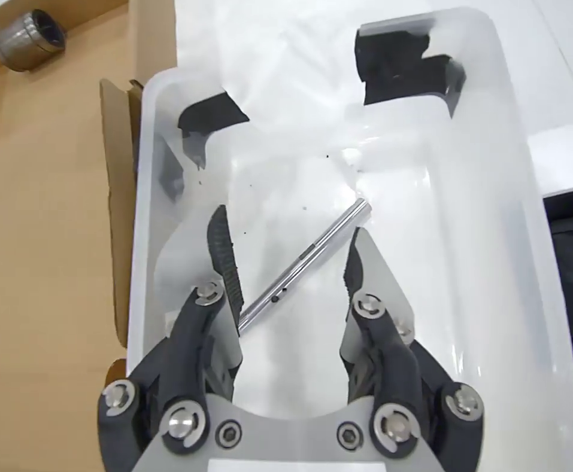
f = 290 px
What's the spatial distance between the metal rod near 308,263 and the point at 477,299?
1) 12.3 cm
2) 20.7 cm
1)
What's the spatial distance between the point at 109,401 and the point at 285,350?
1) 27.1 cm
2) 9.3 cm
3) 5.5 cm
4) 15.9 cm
4)
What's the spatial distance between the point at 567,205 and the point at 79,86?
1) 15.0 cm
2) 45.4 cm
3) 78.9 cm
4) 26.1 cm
3)
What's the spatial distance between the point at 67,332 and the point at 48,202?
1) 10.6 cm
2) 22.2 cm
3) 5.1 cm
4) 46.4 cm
1)
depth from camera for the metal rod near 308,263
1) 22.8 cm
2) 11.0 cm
1)
